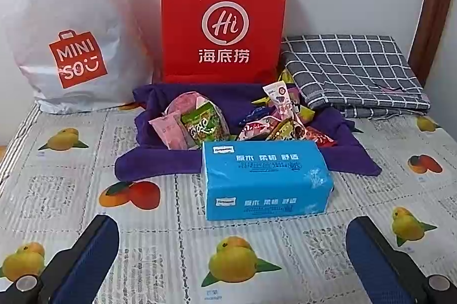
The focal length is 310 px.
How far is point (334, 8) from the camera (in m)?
0.654
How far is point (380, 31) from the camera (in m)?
0.707
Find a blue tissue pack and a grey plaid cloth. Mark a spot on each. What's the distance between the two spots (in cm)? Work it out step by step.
Blue tissue pack: at (250, 179), depth: about 34.3 cm
Grey plaid cloth: at (361, 75), depth: about 63.5 cm
Difference across the image: about 32.5 cm
Depth difference = 63.5 - 34.3 = 29.2 cm
Distance = sqrt(difference across the image^2 + depth difference^2) = sqrt(32.5^2 + 29.2^2) = 43.7 cm
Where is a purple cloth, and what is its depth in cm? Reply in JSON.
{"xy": [147, 161], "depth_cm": 40.2}
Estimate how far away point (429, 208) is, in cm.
38.5
